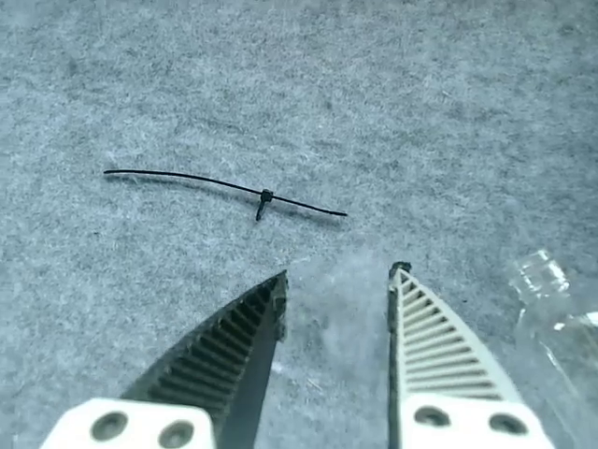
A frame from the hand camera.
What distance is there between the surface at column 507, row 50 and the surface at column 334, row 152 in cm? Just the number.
9.0
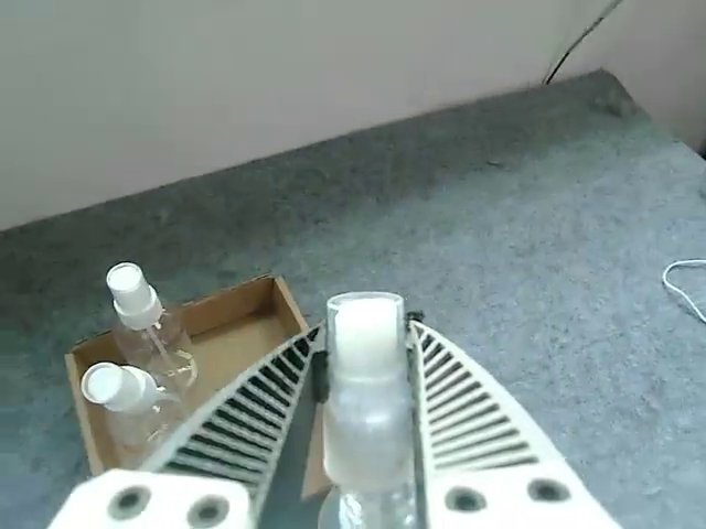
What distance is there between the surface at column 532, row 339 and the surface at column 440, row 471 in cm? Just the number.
35.2
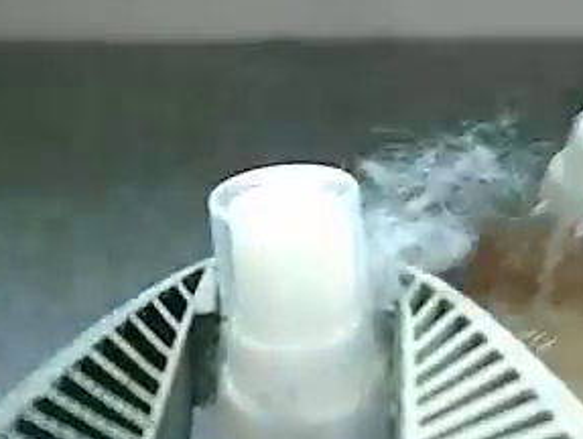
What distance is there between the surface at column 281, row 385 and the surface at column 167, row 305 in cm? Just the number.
2.2
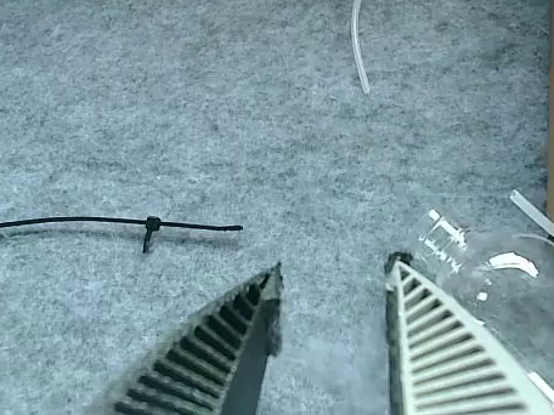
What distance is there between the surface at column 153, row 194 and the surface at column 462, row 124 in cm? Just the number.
12.5
